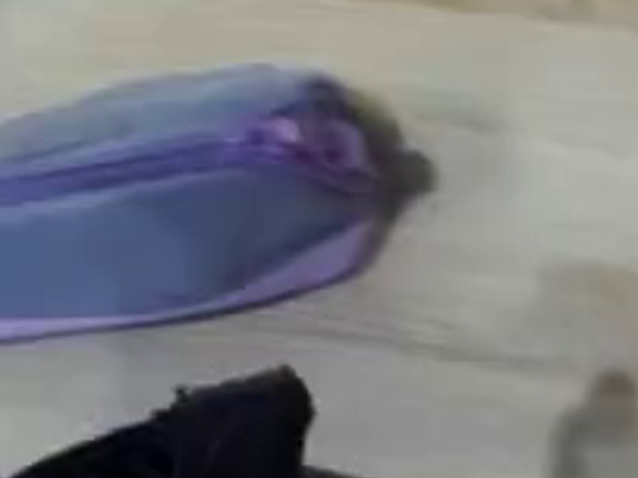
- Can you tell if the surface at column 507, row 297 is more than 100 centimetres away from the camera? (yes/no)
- no
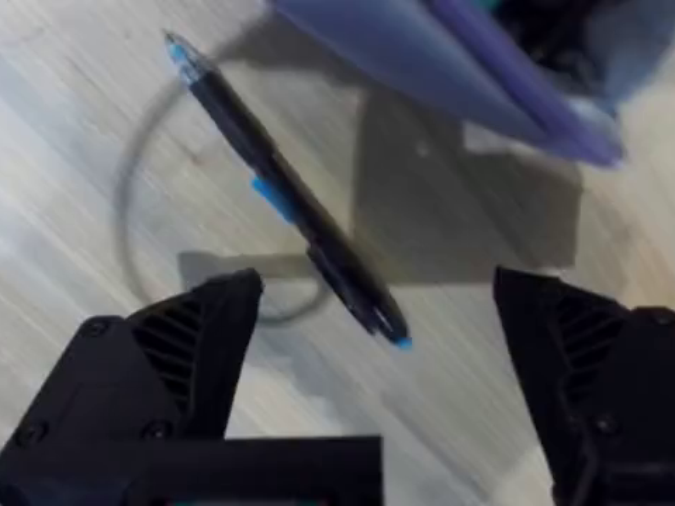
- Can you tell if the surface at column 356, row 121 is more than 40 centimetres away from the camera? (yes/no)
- no
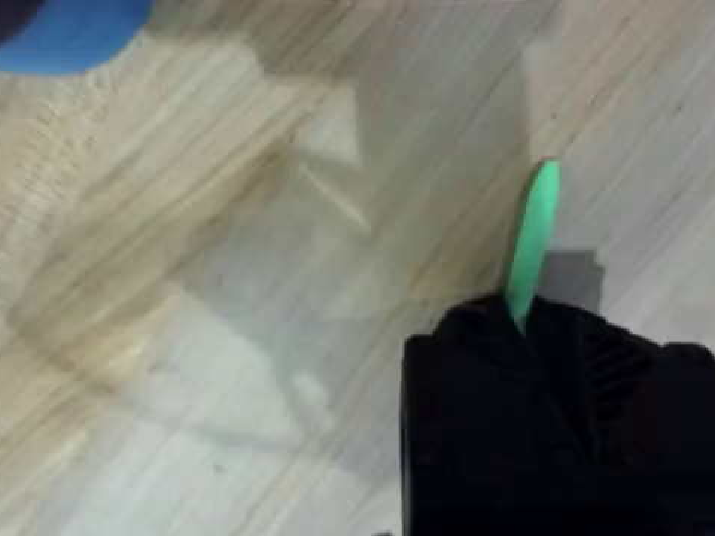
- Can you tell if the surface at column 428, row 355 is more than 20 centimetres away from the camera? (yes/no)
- no
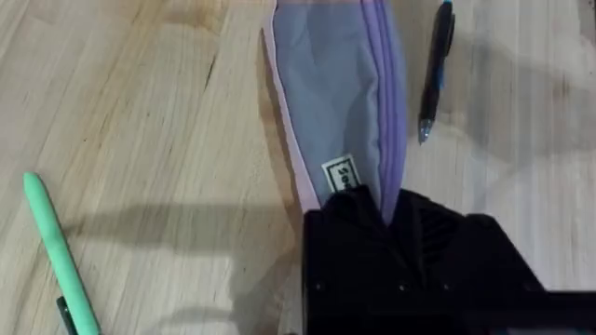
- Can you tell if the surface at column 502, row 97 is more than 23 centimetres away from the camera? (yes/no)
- yes
